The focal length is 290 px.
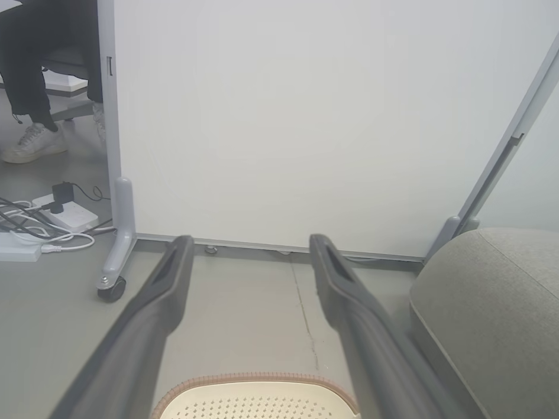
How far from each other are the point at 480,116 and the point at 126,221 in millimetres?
906

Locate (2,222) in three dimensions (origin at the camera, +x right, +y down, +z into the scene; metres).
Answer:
(-0.775, 0.038, 0.724)

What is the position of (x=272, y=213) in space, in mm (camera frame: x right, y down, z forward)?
(-21, 9, 768)

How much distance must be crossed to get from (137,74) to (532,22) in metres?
0.824

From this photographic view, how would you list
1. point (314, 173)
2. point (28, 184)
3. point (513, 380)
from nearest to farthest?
point (513, 380)
point (314, 173)
point (28, 184)

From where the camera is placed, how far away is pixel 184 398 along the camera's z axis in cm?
38.5

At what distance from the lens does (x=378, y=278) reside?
935 mm

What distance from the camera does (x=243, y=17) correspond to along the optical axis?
0.504 meters

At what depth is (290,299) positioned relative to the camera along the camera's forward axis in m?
0.760

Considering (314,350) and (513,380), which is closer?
(513,380)

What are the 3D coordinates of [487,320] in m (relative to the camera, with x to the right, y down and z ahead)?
(0.345, 0.185, 0.499)

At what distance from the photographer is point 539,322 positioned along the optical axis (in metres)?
0.432

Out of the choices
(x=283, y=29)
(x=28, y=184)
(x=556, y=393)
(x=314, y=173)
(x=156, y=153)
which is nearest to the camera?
(x=556, y=393)

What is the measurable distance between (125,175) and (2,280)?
375 millimetres

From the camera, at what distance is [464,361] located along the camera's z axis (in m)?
0.531

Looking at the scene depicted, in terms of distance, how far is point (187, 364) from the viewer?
55.4 centimetres

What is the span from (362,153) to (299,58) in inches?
10.76

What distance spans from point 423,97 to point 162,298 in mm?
734

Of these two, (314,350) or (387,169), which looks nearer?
(314,350)

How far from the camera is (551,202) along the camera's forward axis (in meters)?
0.921

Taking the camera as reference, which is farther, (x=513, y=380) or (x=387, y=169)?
(x=387, y=169)

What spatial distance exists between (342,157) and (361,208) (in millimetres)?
176

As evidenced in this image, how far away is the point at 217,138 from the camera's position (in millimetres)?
626
